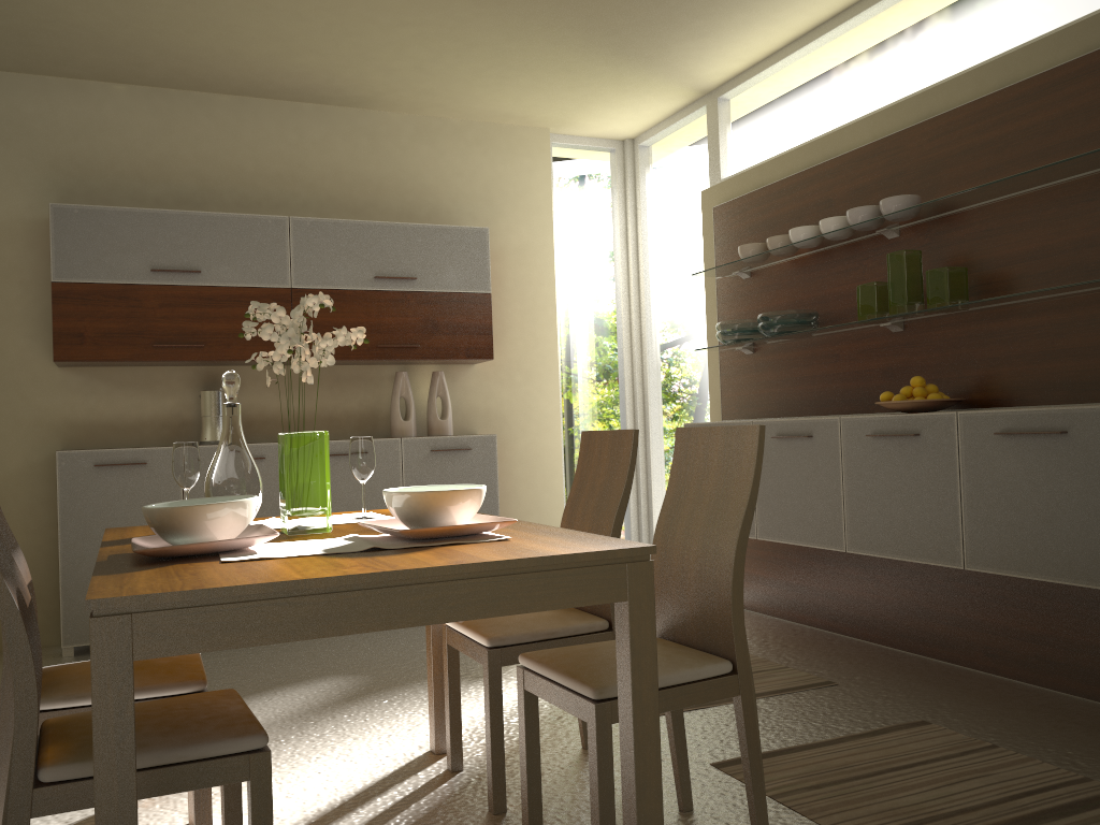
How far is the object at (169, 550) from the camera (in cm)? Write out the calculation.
Opposite edges: (132, 549), (279, 533)
Real span: about 31.4 cm
Span in pixels = sqrt((279 - 132)^2 + (549 - 533)^2) = 148 px
Focal length: about 950 px
Distance = focal length * real span / span in pixels = 950 * 31.4 / 148 = 201.6 cm
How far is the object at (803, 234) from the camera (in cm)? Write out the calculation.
Opposite edges: (790, 237), (819, 228)
Real span: about 14.4 cm
Span in pixels = sqrt((819 - 790)^2 + (237 - 228)^2) = 30 px
Distance = focal length * real span / span in pixels = 950 * 14.4 / 30 = 456.0 cm
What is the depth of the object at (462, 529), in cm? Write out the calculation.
Opposite edges: (365, 526), (517, 520)
Real span: about 34.3 cm
Span in pixels = sqrt((517 - 365)^2 + (526 - 520)^2) = 152 px
Distance = focal length * real span / span in pixels = 950 * 34.3 / 152 = 214.4 cm
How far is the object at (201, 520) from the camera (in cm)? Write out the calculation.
Opposite edges: (144, 517), (260, 506)
Real span: about 24.9 cm
Span in pixels = sqrt((260 - 144)^2 + (517 - 506)^2) = 117 px
Distance = focal length * real span / span in pixels = 950 * 24.9 / 117 = 202.2 cm
